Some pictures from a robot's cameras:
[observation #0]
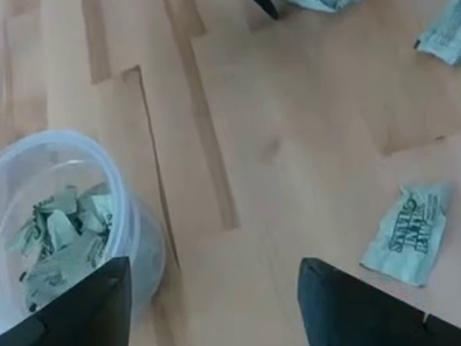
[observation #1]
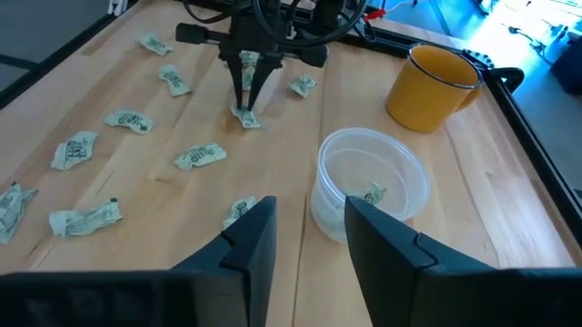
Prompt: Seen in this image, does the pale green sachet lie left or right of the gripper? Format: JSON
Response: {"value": "left"}

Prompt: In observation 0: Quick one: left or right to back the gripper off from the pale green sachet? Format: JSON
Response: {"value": "left"}

